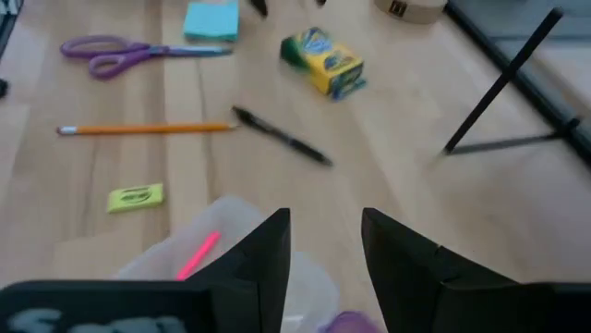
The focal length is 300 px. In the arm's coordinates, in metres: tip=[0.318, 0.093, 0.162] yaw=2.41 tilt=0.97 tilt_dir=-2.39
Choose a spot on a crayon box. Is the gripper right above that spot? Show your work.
Crayon box: pixel (322, 61)
Where the gripper would land: (283, 307)
Gap right in the picture: about 0.042 m
Gap up in the picture: about 0.299 m
Picture right, in the arm's axes = (cos(yaw), sin(yaw)) = (cos(2.41), sin(2.41)) = (-0.744, 0.668)
Picture up, in the arm's axes = (-sin(yaw), cos(yaw)) = (-0.668, -0.744)
Move = gap right * picture right + gap up * picture up = 0.042 * (-0.744, 0.668) + 0.299 * (-0.668, -0.744) = (-0.231, -0.194) m
Target = tip + move = (0.318, 0.093) + (-0.231, -0.194) = (0.087, -0.101) m
Length of the move = sqrt((-0.231)^2 + (-0.194)^2) = 0.302 m
Lined up (within 0.02 m)? 0.302 >= 0.02, so no
